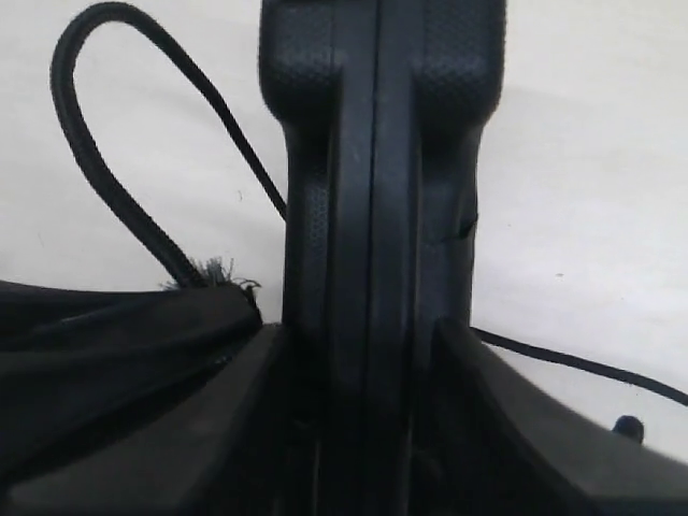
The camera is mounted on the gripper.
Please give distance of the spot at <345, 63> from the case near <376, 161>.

2.1 centimetres

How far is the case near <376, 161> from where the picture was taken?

10.8 centimetres

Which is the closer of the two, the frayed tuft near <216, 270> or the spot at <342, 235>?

the spot at <342, 235>

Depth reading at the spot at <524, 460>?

6.4 centimetres

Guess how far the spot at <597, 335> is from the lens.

31.9 centimetres

